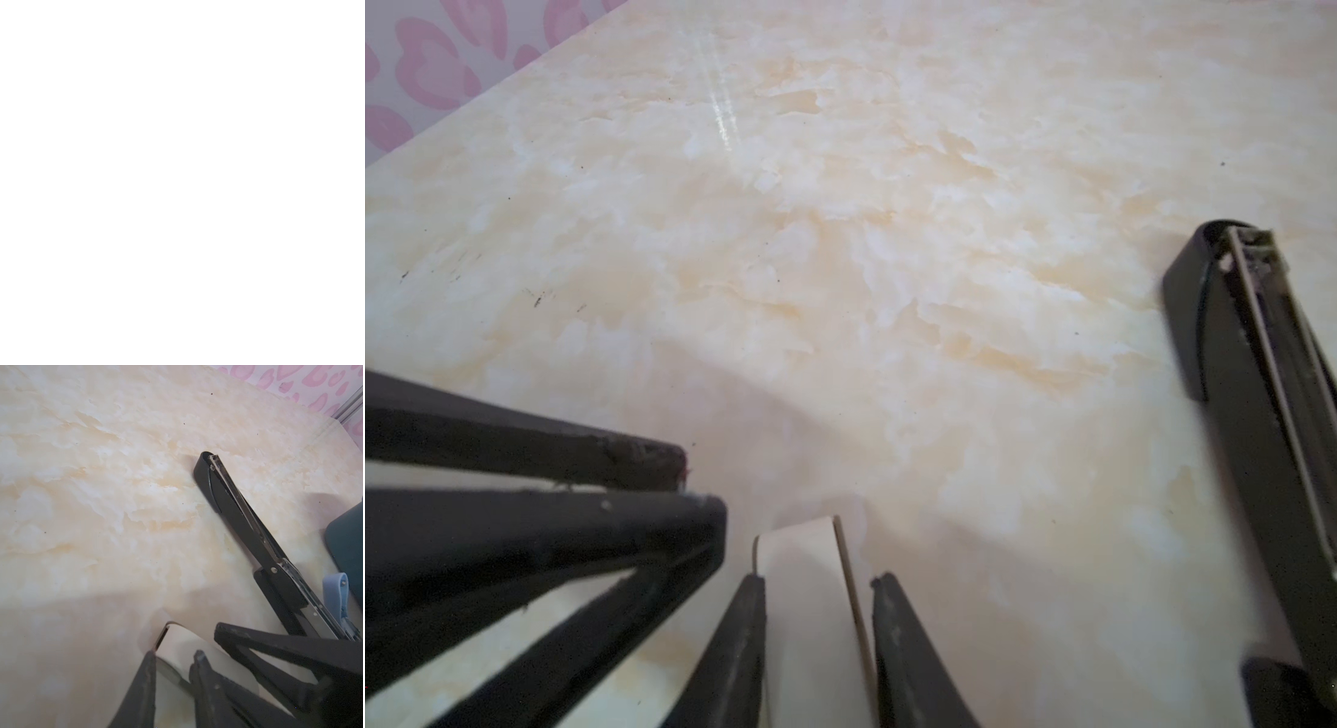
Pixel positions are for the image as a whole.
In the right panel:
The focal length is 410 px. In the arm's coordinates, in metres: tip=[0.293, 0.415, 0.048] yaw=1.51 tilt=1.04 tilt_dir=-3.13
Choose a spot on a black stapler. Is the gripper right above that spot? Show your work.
Black stapler: pixel (1261, 353)
Going straight down, the gripper lands at: (816, 598)
Error right in the image ~ 0.140 m
Error up in the image ~ 0.062 m
Image right, in the arm's axes = (cos(yaw), sin(yaw)) = (cos(1.51), sin(1.51)) = (0.061, 0.998)
Image up, in the arm's axes = (-sin(yaw), cos(yaw)) = (-0.998, 0.061)
Move = error right * image right + error up * image up = 0.140 * (0.061, 0.998) + 0.062 * (-0.998, 0.061) = (-0.053, 0.144) m
Target = tip + move = (0.293, 0.415) + (-0.053, 0.144) = (0.240, 0.559) m
Distance to move = sqrt((-0.053)**2 + 0.144**2) = 0.153 m
Lined up (within 0.02 m)? 0.153 >= 0.02, so no
